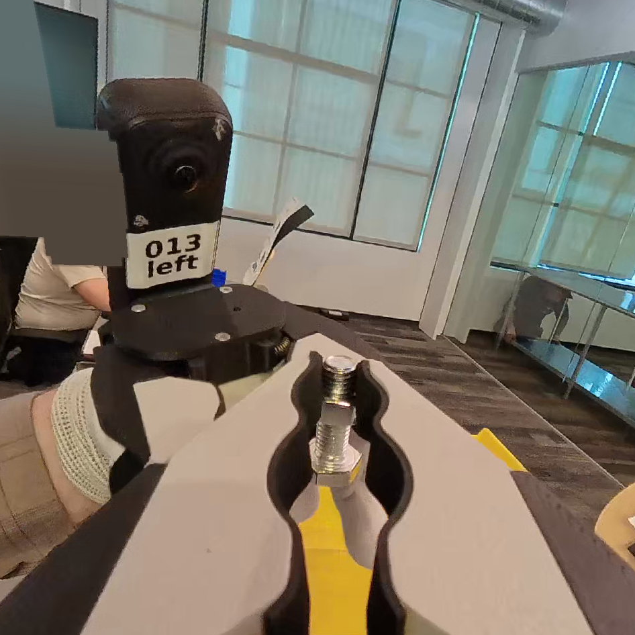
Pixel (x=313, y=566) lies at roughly 351 mm from the camera.
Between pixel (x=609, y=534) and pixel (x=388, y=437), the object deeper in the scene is pixel (x=609, y=534).
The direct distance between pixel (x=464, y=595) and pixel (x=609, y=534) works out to 302 mm.
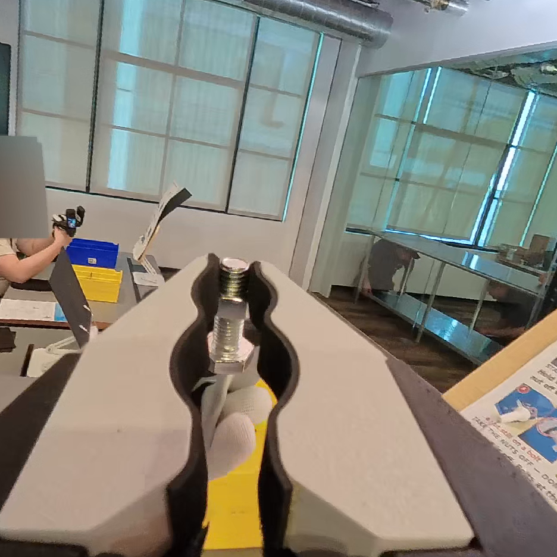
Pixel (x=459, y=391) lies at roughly 405 mm from the camera.
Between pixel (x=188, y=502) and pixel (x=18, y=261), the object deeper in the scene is pixel (x=18, y=261).
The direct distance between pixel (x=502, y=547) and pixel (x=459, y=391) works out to 366 mm.
